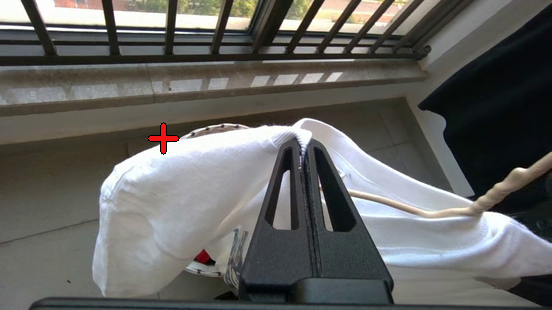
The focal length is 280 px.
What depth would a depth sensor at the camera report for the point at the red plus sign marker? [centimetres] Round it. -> 101 cm
